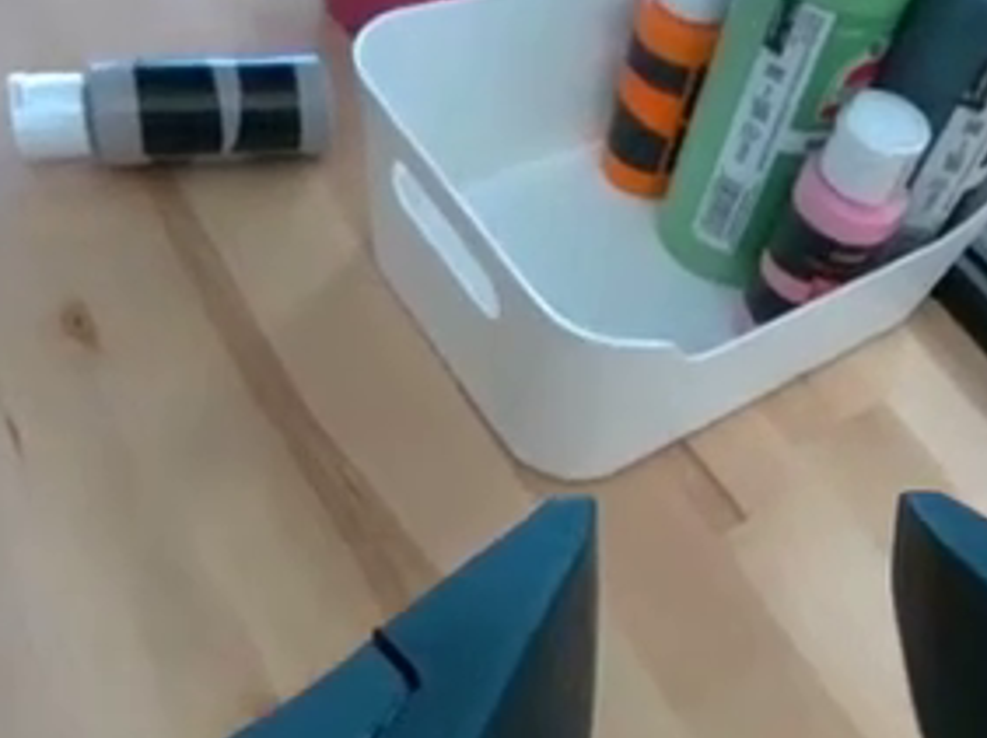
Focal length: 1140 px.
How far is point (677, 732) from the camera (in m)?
0.311
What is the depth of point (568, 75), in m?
0.404
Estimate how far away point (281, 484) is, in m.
0.328
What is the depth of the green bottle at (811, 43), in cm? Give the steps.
Real span ≈ 4.5 cm
Edges: (730, 15), (876, 66)
Span in the image = √((876 − 730)² + (66 − 15)²) = 155 px
Distance = focal length × real span / span in the image = 1140 × 4.5 / 155 = 33.1 cm
